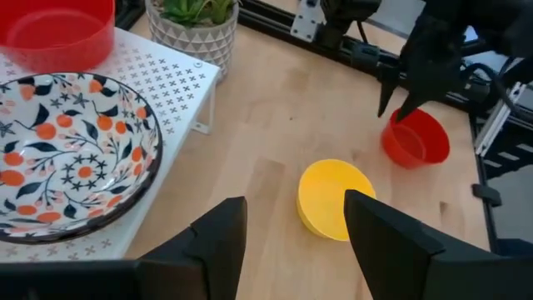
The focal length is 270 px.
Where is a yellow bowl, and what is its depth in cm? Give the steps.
Pixel: (330, 177)
Edge pixels: (310, 230), (352, 165)
Size in pixels = sqrt((352 - 310)^2 + (230 - 165)^2) = 77 px
Actual size: about 12.0 cm
Distance from the camera = focal length * actual size / size in pixels = 270 * 12.0 / 77 = 42.1 cm
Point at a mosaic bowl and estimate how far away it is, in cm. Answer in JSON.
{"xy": [82, 144], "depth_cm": 21.7}
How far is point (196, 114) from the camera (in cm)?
29.3
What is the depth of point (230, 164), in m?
0.420
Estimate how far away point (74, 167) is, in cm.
21.0
